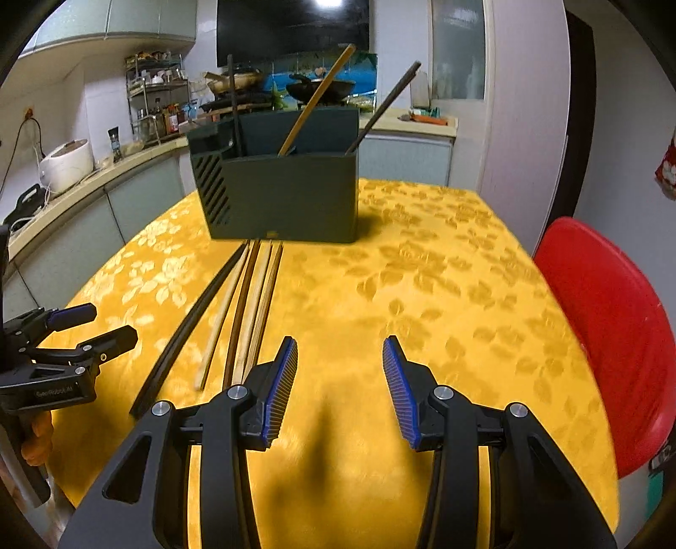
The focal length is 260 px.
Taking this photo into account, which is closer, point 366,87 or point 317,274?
point 317,274

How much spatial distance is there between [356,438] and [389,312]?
0.118 meters

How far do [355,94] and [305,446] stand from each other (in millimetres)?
1548

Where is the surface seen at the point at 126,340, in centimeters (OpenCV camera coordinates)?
(-15.3, 4.4, 14.0)

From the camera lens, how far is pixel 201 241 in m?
0.342

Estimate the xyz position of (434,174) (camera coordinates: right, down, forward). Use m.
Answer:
(0.386, -0.418, 0.917)

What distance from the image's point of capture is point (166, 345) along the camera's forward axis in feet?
0.626

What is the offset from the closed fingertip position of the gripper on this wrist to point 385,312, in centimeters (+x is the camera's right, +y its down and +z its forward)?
(4.2, -0.8, 10.2)

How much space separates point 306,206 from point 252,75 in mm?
1111

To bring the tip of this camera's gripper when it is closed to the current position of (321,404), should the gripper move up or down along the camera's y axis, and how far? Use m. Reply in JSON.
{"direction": "down", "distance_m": 0.048}

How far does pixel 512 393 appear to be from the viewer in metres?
0.155

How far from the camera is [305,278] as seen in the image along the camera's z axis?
0.271 meters

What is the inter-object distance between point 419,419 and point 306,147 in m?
0.306

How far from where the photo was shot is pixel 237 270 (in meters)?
0.282

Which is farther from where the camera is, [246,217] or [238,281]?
[246,217]

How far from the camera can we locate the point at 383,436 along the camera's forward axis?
0.143 meters

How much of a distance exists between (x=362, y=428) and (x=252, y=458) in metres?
0.074

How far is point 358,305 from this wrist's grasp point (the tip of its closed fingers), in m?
0.113

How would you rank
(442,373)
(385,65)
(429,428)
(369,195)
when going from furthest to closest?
(385,65)
(369,195)
(442,373)
(429,428)

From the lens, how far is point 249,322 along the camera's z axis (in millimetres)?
221

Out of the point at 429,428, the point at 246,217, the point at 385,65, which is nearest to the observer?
the point at 429,428

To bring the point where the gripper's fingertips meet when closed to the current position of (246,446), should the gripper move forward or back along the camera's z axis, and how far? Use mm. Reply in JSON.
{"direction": "back", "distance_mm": 66}

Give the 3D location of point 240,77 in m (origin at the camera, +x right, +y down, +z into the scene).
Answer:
(-0.443, -0.929, 0.862)

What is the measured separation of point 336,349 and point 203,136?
0.281m

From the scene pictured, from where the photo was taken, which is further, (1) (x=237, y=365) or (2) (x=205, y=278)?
(2) (x=205, y=278)

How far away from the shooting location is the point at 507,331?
0.205m

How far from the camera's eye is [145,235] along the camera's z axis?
0.376 m
